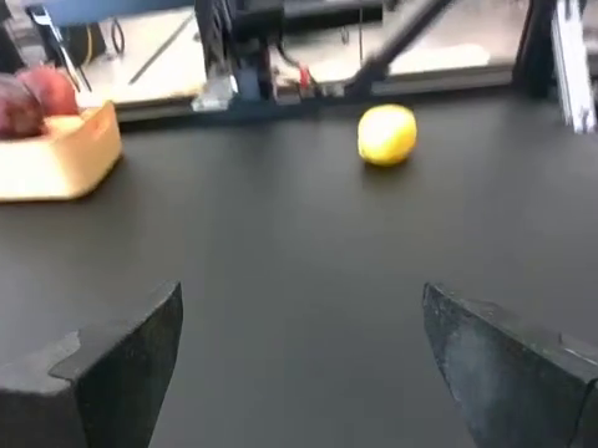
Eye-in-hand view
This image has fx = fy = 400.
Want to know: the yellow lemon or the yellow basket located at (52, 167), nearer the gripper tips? The yellow lemon
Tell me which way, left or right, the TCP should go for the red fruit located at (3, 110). Left
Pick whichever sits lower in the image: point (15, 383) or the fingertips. Point (15, 383)
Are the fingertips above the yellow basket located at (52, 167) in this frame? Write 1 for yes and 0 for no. 0
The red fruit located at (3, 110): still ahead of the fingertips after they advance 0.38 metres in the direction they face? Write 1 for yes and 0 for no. 0
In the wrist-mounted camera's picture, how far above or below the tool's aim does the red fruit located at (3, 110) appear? 0.032 metres up
